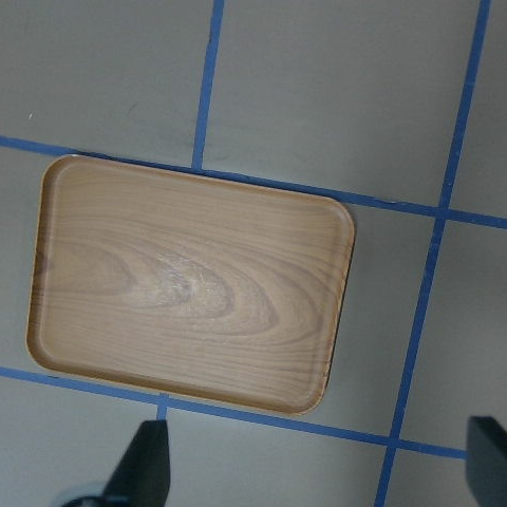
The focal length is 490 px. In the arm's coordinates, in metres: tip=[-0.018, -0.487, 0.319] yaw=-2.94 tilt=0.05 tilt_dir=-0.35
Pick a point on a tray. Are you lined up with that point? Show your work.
Tray: pixel (183, 284)
Spot straight below the gripper: (306, 284)
Error right in the picture ≈ -0.124 m
Error up in the picture ≈ 0.002 m
Picture right, in the arm's axes = (cos(yaw), sin(yaw)) = (cos(-2.94), sin(-2.94)) = (-0.980, -0.200)
Picture up, in the arm's axes = (-sin(yaw), cos(yaw)) = (0.200, -0.980)
Move = error right · picture right + error up · picture up = -0.124 · (-0.980, -0.200) + 0.002 · (0.200, -0.980) = (0.122, 0.023) m
Target = tip + move = (-0.018, -0.487) + (0.122, 0.023) = (0.104, -0.464) m
Distance to move = √(0.122² + 0.023²) = 0.124 m
Lined up (within 0.02 m)? 0.124 ≥ 0.02, so no
